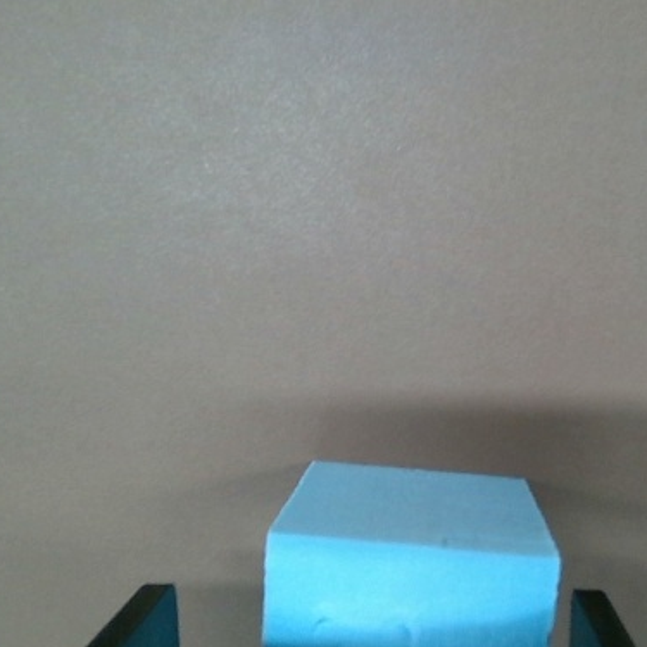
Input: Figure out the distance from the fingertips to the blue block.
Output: 0.041 metres, roughly.
